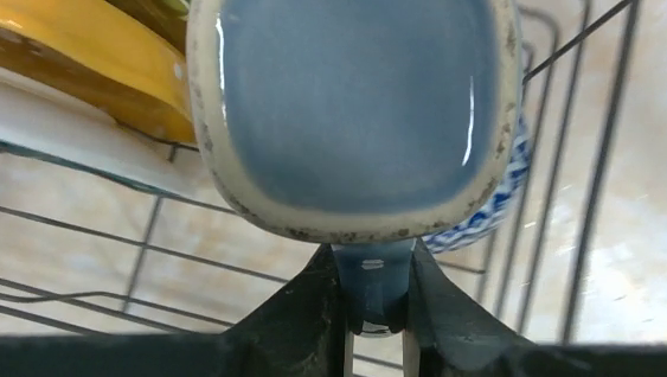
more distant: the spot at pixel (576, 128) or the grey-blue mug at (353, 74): the spot at pixel (576, 128)
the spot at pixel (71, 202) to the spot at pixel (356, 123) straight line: 0.31 metres
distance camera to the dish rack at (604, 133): 0.31 metres
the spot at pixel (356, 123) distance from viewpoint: 0.07 metres
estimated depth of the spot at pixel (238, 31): 0.07 metres
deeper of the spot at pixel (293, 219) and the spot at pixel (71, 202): the spot at pixel (71, 202)
